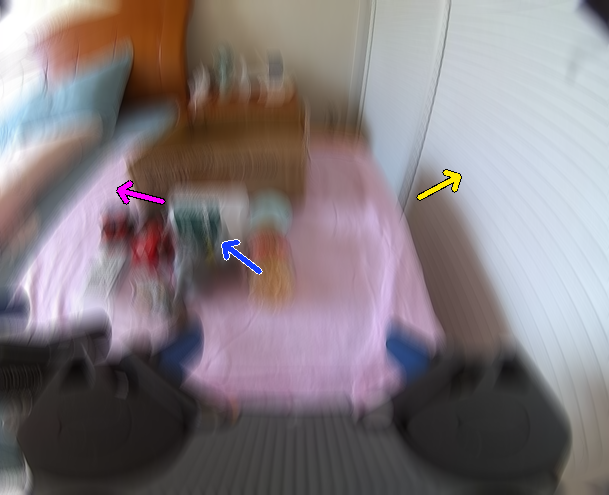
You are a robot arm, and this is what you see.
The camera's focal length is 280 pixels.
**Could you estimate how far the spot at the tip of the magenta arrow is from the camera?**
About 16.3 inches

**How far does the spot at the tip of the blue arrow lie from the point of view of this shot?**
About 10.5 inches

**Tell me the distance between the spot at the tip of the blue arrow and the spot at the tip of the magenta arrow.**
About 11.8 inches

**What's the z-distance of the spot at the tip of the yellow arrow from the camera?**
About 19.2 inches

